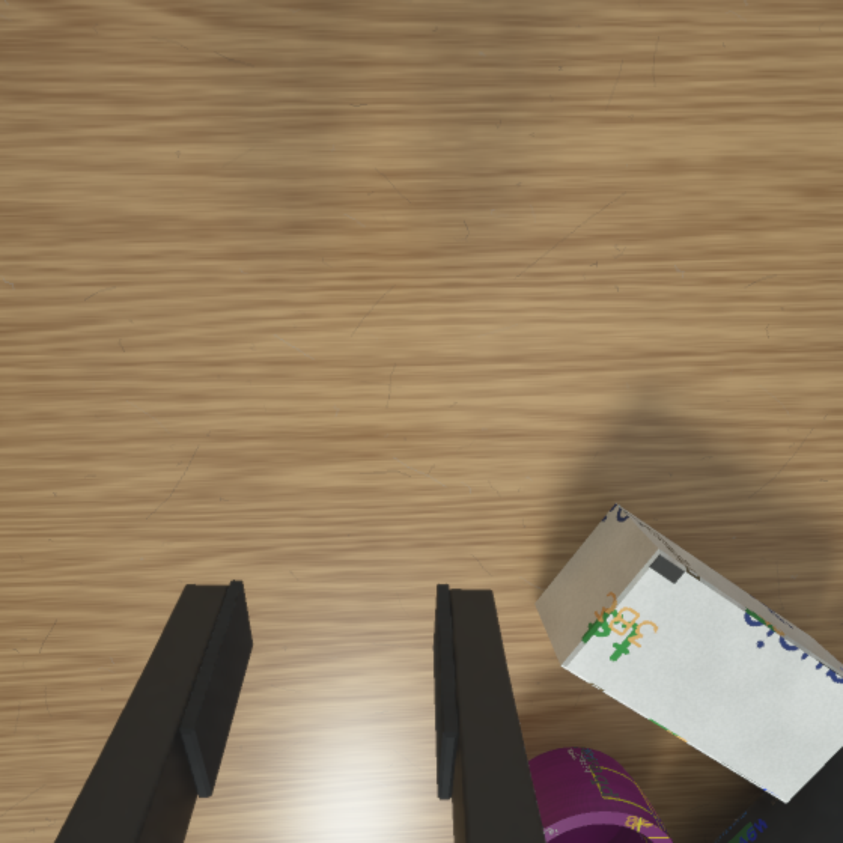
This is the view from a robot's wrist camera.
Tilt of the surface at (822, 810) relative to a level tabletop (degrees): 89 deg
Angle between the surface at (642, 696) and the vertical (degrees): 90 deg
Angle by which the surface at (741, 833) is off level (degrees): 64 deg
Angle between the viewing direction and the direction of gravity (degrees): 15 deg
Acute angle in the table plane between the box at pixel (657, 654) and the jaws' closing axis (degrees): 33 deg
